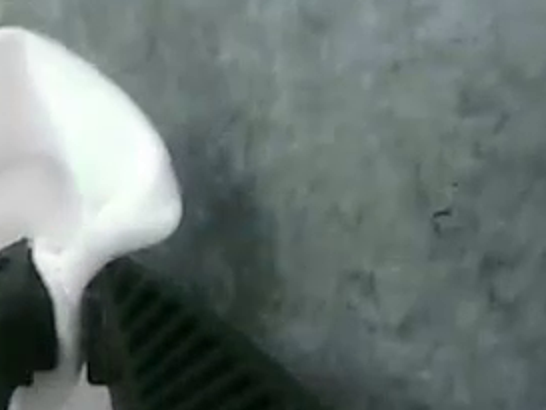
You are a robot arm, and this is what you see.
range the point at (387,209) to the point at (543,365) (centimetres) ... 3.0
distance the point at (373,75) to the point at (133,273) (centimetres) ... 4.8
depth of the point at (385,35) (centimetres) ... 14.2
the point at (373,75) depth (from camera) (centimetres) ... 14.2
